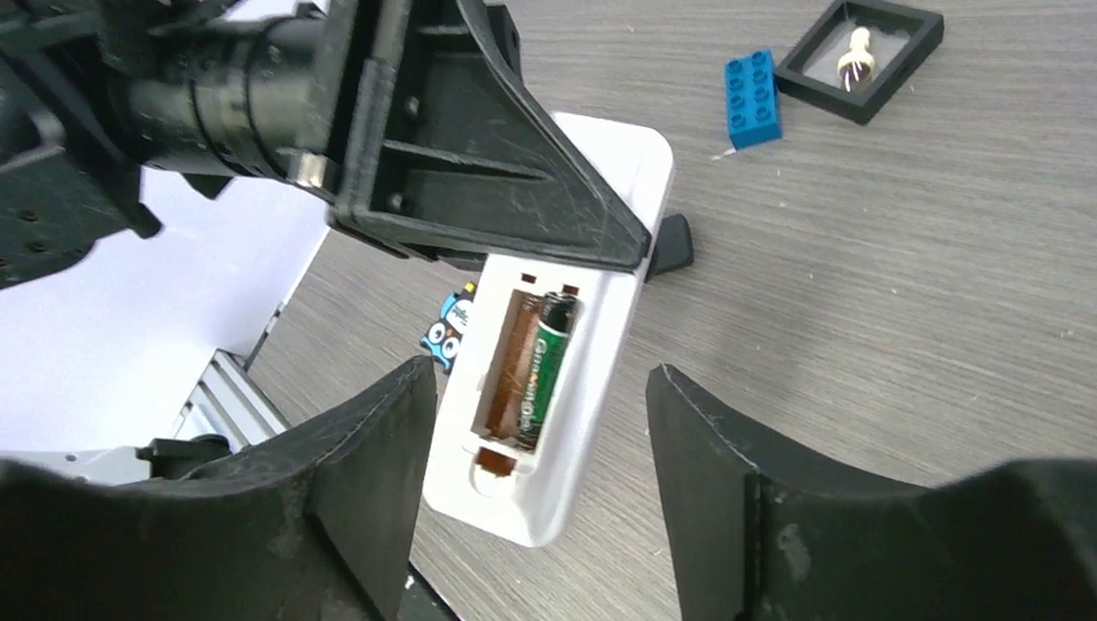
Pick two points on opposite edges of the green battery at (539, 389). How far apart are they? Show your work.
Real span ≈ 4.6 cm
Opposite edges: (527, 447), (561, 293)
Span in pixels = √((561 - 527)² + (447 - 293)²) = 158 px
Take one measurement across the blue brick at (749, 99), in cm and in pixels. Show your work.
Real span ≈ 3.2 cm
Opposite edges: (727, 102), (777, 96)
Span in pixels = √((777 - 727)² + (102 - 96)²) = 50 px
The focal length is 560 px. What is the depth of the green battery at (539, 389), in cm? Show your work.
Depth = focal length · real span / span in pixels = 560 · 4.6 / 158 = 16.3 cm
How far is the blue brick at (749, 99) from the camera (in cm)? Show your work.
Depth = focal length · real span / span in pixels = 560 · 3.2 / 50 = 35.8 cm
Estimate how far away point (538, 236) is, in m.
0.16
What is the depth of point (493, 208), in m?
0.17
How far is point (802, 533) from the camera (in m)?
0.06
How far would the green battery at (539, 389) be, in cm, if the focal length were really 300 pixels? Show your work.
Depth = focal length · real span / span in pixels = 300 · 4.6 / 158 = 8.7 cm
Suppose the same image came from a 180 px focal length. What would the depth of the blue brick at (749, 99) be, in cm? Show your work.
Depth = focal length · real span / span in pixels = 180 · 3.2 / 50 = 11.5 cm
